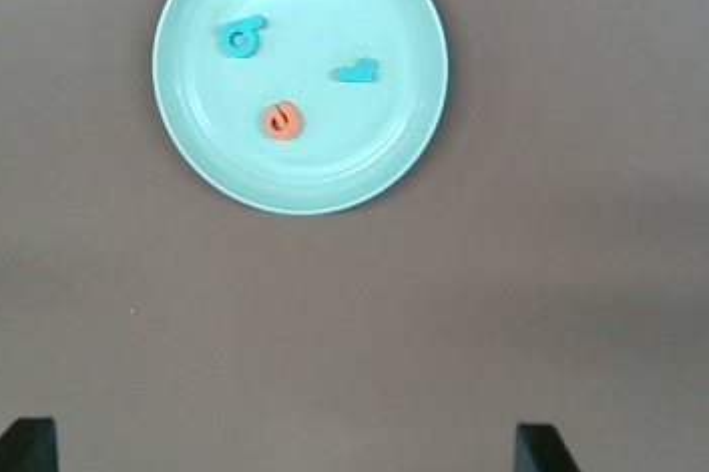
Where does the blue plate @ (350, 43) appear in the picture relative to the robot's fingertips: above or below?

above

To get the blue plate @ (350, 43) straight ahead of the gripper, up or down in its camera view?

up

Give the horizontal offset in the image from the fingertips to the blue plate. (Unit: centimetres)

right: 1.9

